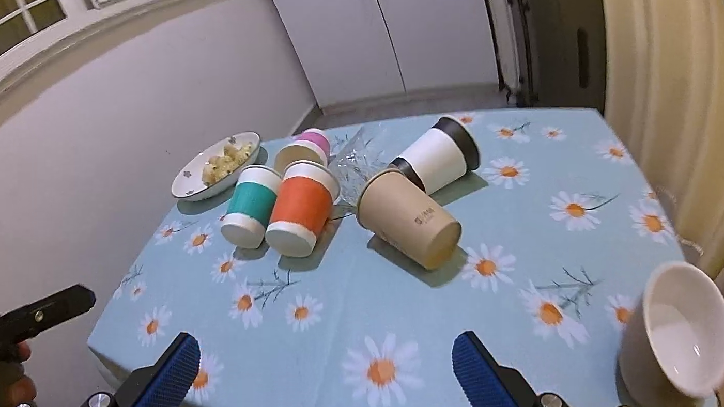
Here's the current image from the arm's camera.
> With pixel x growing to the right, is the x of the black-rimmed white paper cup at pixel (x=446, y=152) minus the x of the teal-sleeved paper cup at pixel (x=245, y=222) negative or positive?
Positive
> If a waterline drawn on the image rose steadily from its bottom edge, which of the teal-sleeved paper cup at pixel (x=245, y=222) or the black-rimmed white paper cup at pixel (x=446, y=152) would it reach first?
The teal-sleeved paper cup
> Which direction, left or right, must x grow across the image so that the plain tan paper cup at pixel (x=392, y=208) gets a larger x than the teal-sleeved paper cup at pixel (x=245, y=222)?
Right
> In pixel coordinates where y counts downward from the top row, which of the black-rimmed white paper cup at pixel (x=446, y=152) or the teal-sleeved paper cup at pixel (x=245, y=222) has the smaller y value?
The black-rimmed white paper cup
